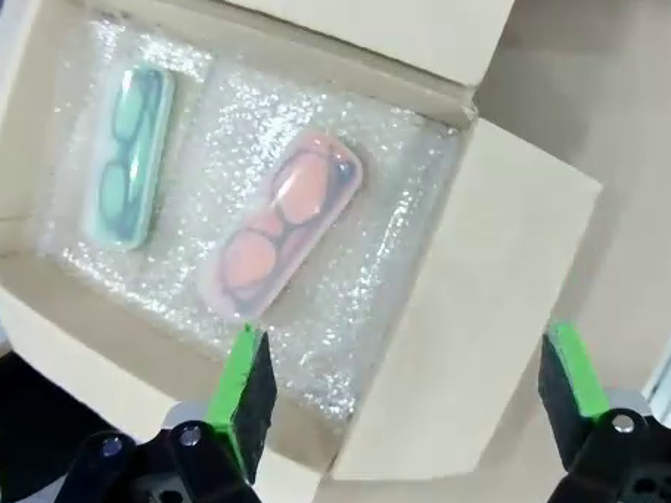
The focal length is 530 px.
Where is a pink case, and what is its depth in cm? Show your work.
Position in the image: (282, 227)
Edge pixels: (256, 210), (311, 248)
Apparent size = √((311 - 256)² + (248 - 210)²) = 67 px
Real size ≈ 5.5 cm
Distance = focal length × real size / apparent size = 530 × 5.5 / 67 = 43.5 cm
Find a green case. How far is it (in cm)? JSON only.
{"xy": [129, 155], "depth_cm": 43.4}
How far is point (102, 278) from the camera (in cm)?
45.4
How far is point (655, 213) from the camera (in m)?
0.381
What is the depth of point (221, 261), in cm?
43.4
